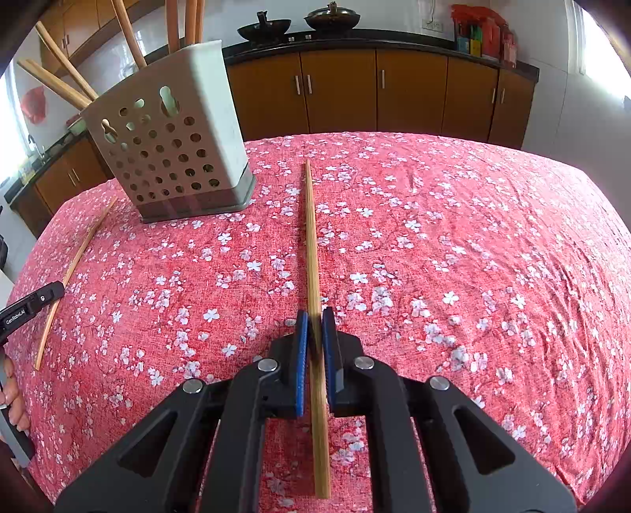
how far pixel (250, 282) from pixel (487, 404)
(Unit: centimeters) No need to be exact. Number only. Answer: 16
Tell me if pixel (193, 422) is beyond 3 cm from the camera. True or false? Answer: true
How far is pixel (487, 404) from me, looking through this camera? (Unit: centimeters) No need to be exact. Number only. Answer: 9
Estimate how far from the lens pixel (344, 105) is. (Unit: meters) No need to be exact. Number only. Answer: 1.10
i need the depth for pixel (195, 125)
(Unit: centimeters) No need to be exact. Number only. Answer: 14
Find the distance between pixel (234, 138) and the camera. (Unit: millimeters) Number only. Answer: 177
